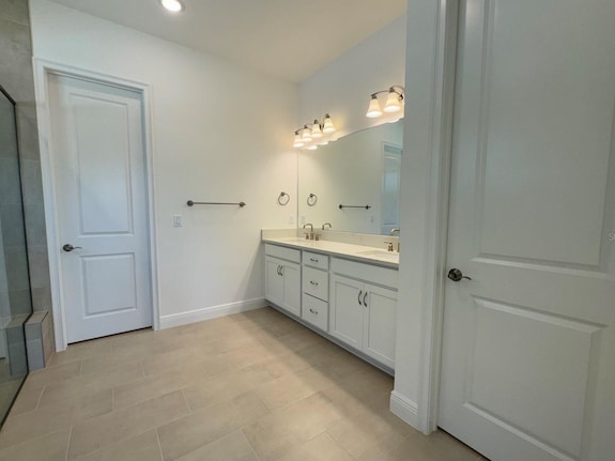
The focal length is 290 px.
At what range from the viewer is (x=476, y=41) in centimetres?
131

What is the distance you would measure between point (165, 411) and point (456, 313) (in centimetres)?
171

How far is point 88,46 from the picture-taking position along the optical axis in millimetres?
2332

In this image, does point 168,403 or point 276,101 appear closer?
point 168,403

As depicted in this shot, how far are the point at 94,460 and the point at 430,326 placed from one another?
1728mm

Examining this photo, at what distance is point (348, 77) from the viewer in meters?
2.84

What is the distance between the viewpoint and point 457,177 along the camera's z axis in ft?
4.57

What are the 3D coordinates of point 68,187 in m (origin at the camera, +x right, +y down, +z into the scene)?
(-1.98, -0.35, 2.39)

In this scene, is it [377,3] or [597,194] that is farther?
[377,3]

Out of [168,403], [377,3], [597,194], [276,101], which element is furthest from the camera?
[276,101]

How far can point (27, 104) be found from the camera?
7.06 ft

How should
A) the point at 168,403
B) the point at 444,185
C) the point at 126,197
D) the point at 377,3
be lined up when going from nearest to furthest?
the point at 444,185, the point at 168,403, the point at 377,3, the point at 126,197

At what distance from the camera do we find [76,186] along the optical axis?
2421mm

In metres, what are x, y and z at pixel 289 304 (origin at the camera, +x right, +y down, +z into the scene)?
(-0.19, 0.76, 2.91)

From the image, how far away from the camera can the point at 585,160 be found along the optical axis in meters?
1.04

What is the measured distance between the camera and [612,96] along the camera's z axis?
3.24ft

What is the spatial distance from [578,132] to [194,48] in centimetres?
305

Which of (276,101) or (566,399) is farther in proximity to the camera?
(276,101)

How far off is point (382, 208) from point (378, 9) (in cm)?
154

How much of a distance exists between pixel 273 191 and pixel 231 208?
550 mm

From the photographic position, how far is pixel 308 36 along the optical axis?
2.58 metres

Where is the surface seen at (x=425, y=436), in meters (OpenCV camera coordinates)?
(0.61, 1.08, 1.48)

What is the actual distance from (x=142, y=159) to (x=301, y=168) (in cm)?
170
